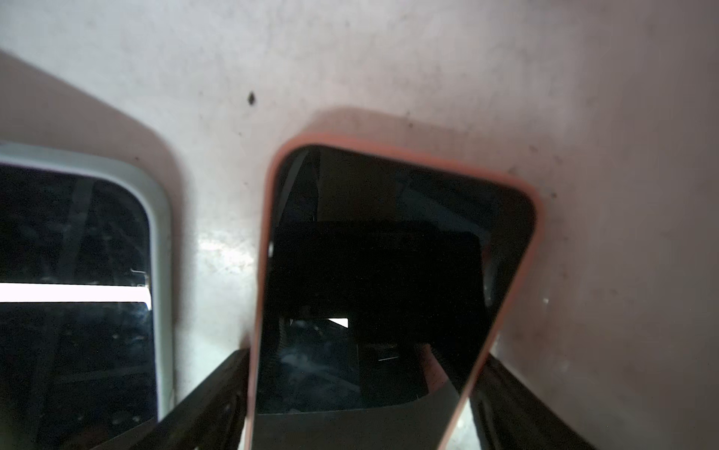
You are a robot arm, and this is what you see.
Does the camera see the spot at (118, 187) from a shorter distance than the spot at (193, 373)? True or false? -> True.
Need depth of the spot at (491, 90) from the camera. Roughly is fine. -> 66 millimeters.
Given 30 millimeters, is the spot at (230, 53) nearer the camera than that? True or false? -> False.
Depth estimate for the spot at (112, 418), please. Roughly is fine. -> 94 millimeters.
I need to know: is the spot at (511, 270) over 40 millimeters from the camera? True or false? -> True.
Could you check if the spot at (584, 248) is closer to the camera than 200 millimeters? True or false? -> True.
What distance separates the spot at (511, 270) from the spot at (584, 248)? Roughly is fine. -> 29 millimeters.
